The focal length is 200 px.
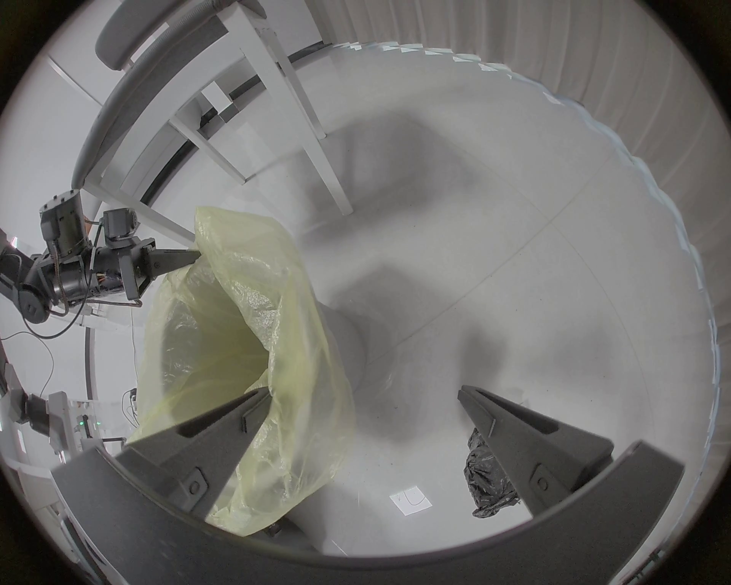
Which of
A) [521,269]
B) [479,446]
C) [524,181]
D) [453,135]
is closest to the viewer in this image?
[479,446]

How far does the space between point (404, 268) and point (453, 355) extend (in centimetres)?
17.9

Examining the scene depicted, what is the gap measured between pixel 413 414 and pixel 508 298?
0.857 ft

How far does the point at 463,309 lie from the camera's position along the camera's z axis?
322 mm

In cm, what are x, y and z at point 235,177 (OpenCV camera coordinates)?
(-46.7, -41.6, 57.2)

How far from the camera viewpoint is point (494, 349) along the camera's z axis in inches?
11.48

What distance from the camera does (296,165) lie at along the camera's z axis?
1.782ft

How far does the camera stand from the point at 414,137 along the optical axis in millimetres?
452

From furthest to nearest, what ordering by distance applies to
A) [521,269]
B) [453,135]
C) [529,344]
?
[453,135]
[521,269]
[529,344]

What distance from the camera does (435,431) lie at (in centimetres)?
28.3

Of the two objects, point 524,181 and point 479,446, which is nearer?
point 479,446

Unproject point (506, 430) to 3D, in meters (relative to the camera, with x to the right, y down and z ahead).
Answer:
(0.052, 0.051, 0.054)

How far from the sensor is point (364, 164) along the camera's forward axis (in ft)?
1.525

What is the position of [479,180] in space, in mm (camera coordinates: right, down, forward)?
(257, -254, 372)

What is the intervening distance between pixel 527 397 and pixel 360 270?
389 millimetres

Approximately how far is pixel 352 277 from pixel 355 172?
292 millimetres

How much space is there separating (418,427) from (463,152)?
610mm

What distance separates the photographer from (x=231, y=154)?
737mm

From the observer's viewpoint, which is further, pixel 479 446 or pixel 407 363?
pixel 407 363

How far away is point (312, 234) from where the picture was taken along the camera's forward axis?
0.447 meters

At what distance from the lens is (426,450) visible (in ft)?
0.911

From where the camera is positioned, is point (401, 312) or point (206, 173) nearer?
point (401, 312)

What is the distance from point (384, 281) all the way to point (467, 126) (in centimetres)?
52.4
